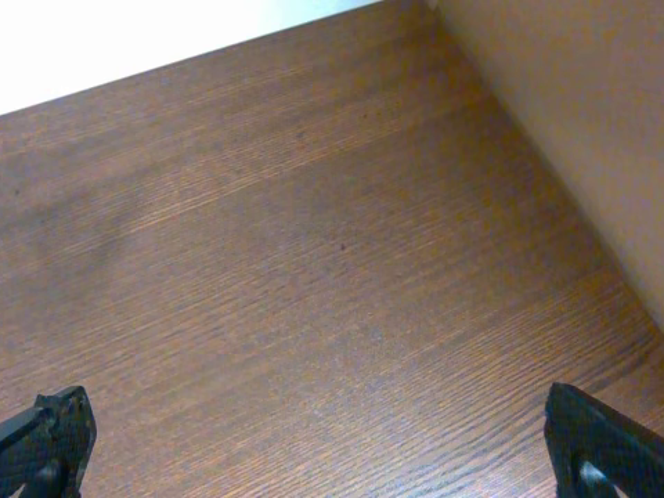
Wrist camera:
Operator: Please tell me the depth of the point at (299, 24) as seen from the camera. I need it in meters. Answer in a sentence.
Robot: The camera is separated from the point at (299, 24) by 0.440 m.
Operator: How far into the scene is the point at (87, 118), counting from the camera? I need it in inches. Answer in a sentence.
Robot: Measured from the camera, the point at (87, 118) is 14.7 in away.
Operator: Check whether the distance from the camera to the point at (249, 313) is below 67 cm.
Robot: yes
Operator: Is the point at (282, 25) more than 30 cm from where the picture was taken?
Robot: yes
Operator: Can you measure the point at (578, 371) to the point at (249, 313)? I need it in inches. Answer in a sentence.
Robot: A straight line from the point at (578, 371) to the point at (249, 313) would be 10.1 in long.
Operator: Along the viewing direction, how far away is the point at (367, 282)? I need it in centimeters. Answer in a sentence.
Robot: The z-distance from the camera to the point at (367, 282) is 35.5 cm.
